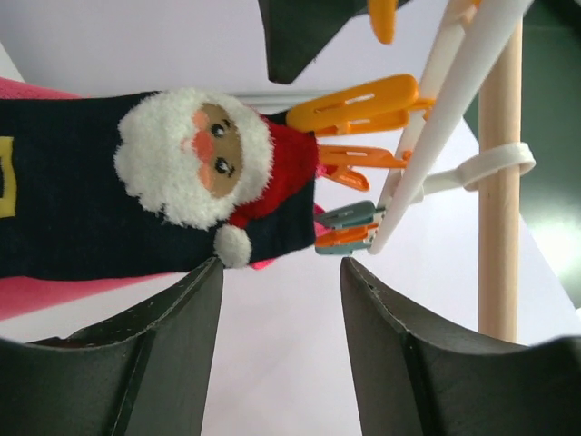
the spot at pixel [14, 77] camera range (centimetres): 61.6
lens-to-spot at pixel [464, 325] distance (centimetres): 61.4
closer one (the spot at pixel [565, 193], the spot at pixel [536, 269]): spot at pixel [536, 269]
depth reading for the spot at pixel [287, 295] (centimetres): 59.1
